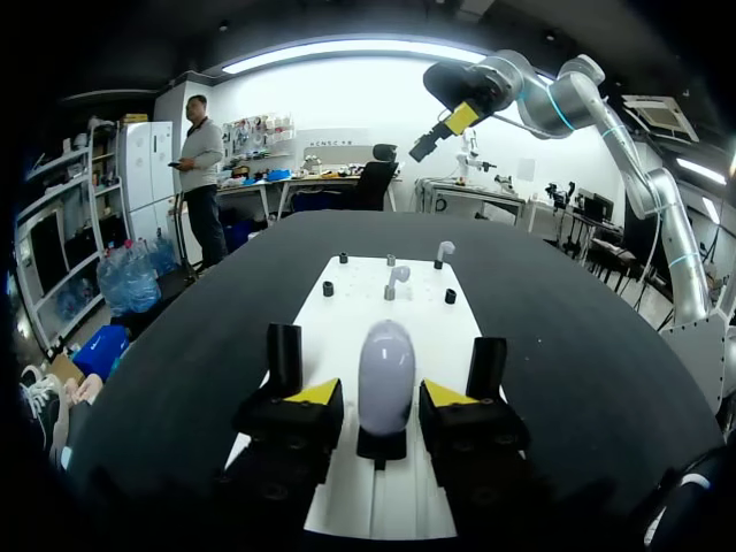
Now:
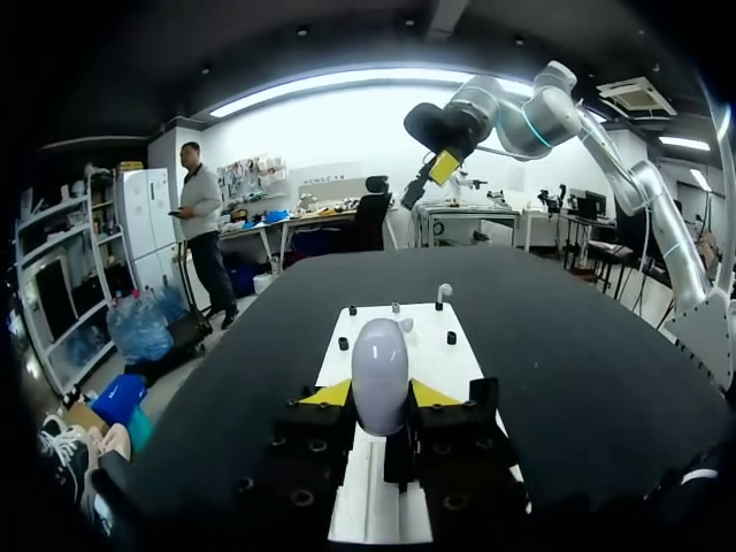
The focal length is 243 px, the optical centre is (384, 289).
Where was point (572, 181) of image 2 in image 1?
[582, 180]
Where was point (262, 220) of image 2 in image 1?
[264, 177]
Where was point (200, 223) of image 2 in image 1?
[199, 176]
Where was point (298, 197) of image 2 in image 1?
[302, 158]
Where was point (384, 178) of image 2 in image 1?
[392, 147]
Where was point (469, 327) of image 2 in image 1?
[470, 292]
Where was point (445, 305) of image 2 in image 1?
[445, 265]
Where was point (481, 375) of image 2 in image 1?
[482, 335]
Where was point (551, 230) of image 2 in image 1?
[554, 225]
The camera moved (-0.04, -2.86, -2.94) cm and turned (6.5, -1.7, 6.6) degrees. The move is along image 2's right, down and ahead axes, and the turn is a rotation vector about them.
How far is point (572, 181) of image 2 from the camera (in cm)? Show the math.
In image 1: (582, 180)
Lens distortion: too large to triangulate
Depth ≈ 264.3 cm
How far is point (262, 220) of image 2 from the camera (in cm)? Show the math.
In image 1: (264, 177)
Lens distortion: too large to triangulate
Depth ≈ 273.4 cm
